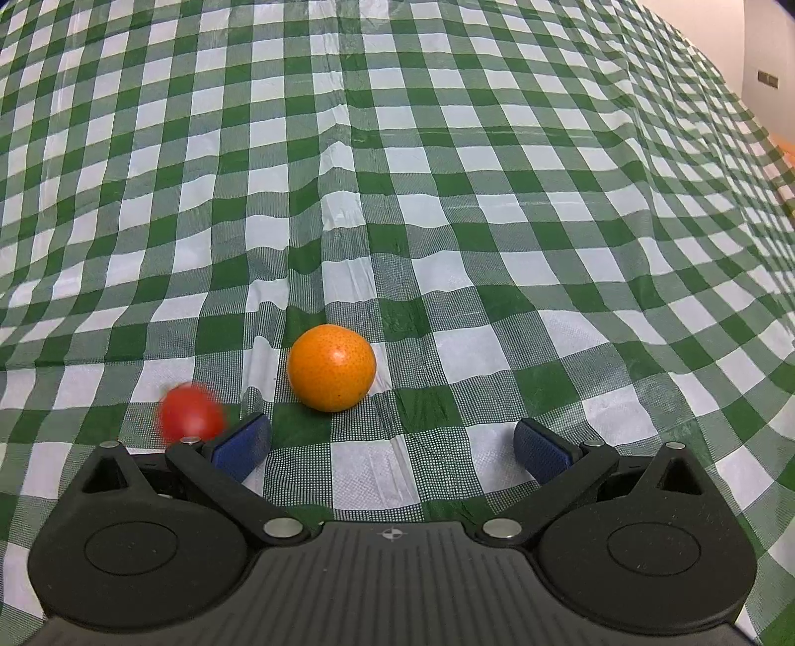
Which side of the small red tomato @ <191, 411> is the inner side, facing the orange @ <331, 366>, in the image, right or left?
right

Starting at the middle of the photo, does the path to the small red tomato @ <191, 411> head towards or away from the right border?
away from

